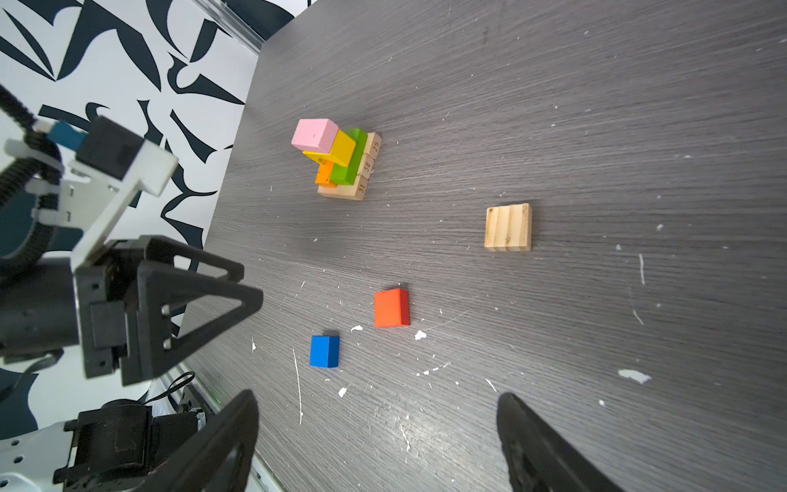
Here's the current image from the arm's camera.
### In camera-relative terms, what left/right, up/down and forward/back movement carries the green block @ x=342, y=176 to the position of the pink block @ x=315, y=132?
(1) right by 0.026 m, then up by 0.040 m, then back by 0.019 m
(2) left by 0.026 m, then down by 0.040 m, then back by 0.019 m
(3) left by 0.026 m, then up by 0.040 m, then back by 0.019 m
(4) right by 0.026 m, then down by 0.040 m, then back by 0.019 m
3

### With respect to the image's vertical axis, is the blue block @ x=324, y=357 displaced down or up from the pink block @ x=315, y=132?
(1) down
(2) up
1

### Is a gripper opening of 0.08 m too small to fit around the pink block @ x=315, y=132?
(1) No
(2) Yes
1

